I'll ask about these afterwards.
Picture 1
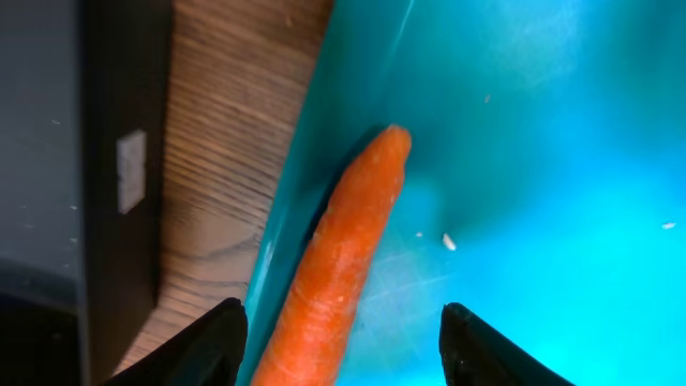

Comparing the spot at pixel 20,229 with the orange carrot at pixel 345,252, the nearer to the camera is the orange carrot at pixel 345,252.
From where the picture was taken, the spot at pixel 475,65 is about 95 mm away.
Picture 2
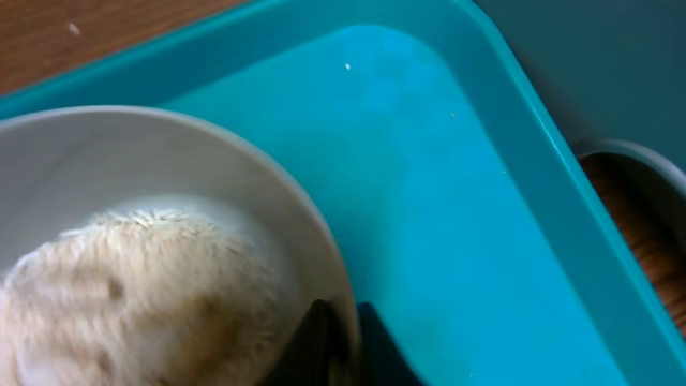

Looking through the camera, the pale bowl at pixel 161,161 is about 106 mm away.
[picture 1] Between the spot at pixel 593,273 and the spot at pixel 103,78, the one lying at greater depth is the spot at pixel 593,273.
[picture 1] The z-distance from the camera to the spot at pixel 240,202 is 125 mm.
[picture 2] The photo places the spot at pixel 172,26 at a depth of 133 mm.
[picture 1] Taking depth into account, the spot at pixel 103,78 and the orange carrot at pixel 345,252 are 75 mm apart.
